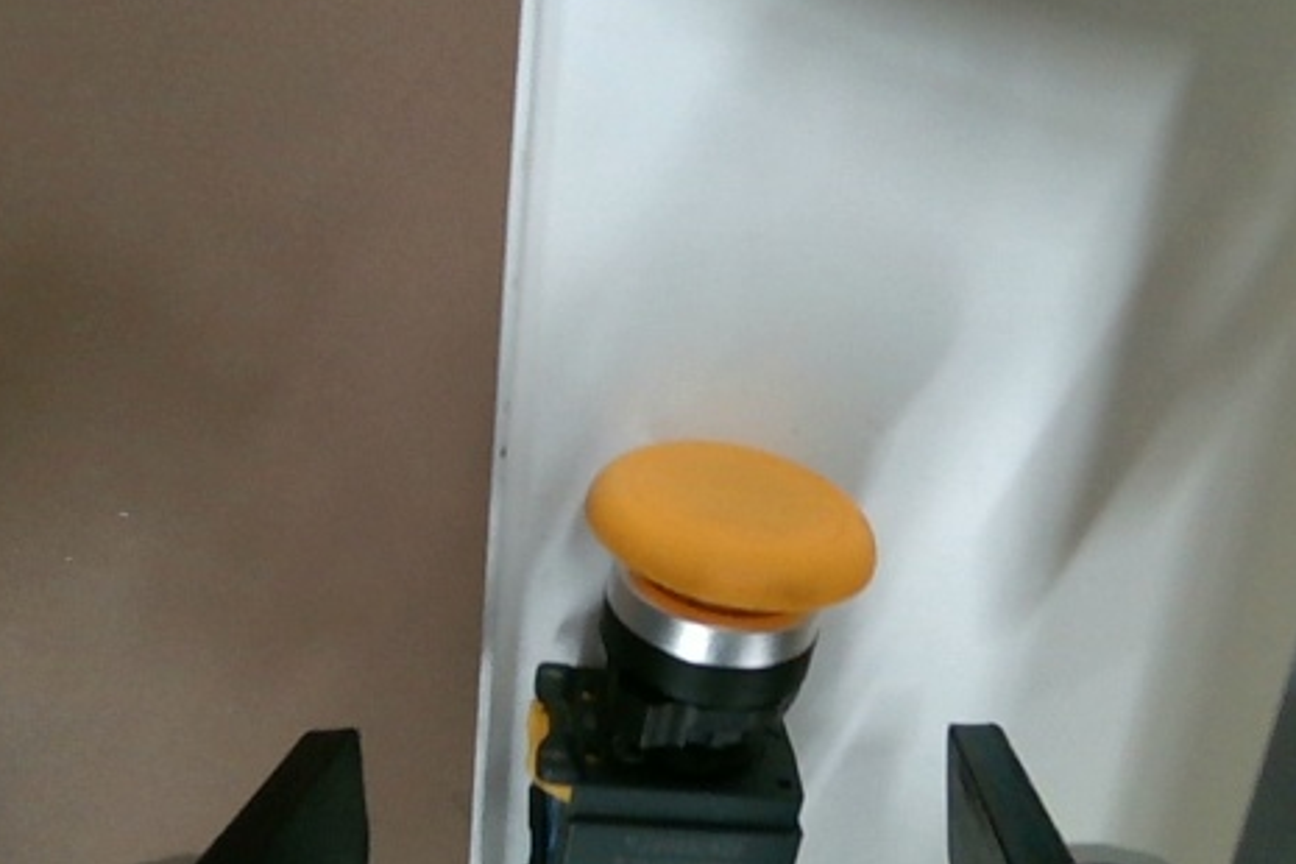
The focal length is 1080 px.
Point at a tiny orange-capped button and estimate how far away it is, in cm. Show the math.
Location: (728, 525)
Edges: (590, 497), (873, 560)
Size in the image = sqrt((873 - 590)^2 + (560 - 497)^2) = 290 px
True size: about 3.7 cm
Distance = focal length * true size / size in the image = 1080 * 3.7 / 290 = 13.8 cm
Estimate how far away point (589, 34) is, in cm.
13.1
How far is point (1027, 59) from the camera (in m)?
0.140
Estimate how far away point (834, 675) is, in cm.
16.9
